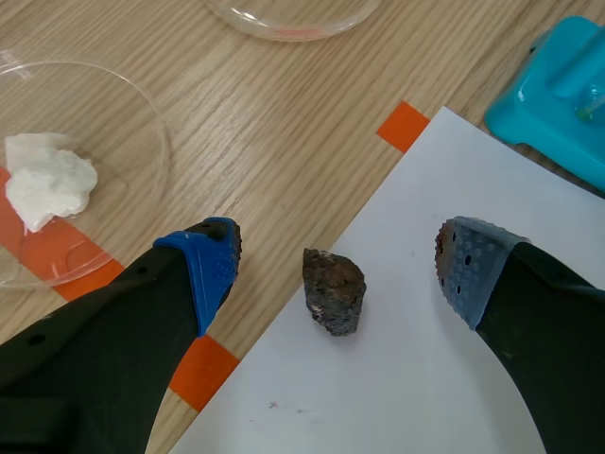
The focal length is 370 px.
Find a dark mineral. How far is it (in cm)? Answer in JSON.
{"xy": [333, 292], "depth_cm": 10.7}
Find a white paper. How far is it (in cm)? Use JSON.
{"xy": [425, 398], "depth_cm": 12.0}
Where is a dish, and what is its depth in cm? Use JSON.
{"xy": [163, 142], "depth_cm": 14.1}
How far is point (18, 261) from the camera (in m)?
0.127
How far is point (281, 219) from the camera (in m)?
0.134
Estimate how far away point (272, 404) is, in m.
0.118
